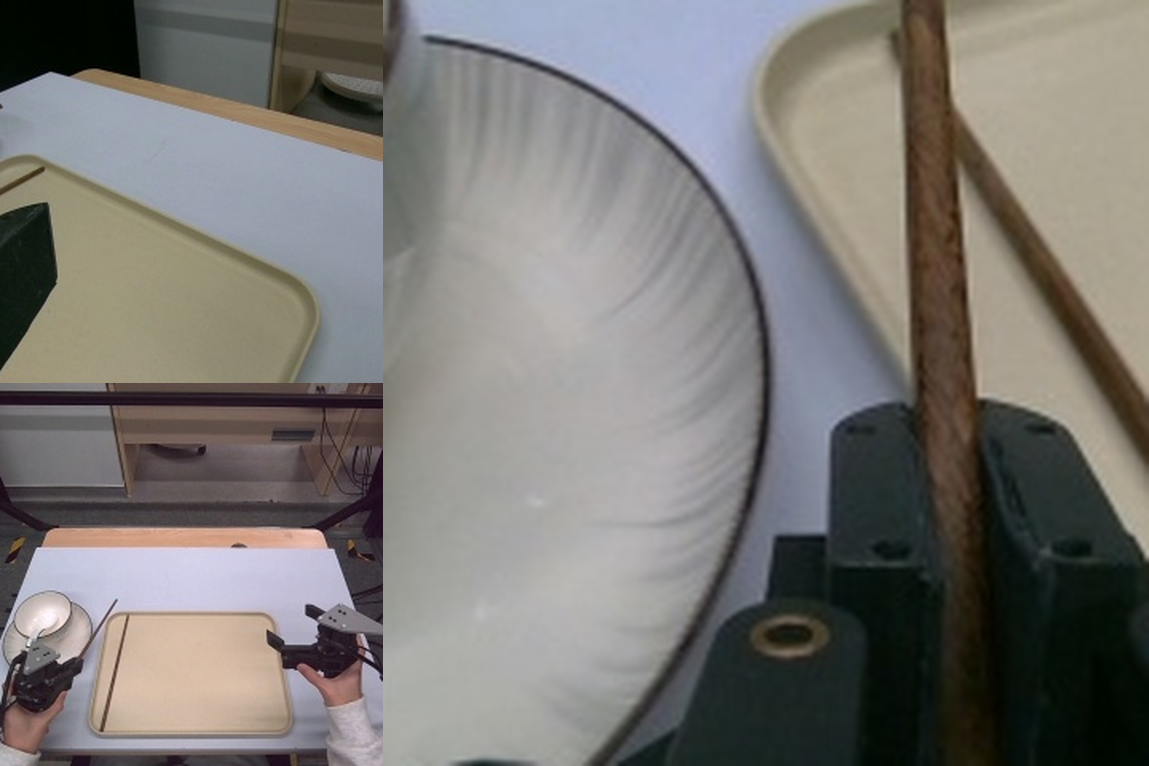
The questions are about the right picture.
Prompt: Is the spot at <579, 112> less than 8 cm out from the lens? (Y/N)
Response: N

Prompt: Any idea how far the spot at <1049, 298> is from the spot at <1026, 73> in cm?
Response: 7.2 cm

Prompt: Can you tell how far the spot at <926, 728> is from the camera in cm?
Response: 7.2 cm

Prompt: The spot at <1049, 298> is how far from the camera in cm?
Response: 19.3 cm

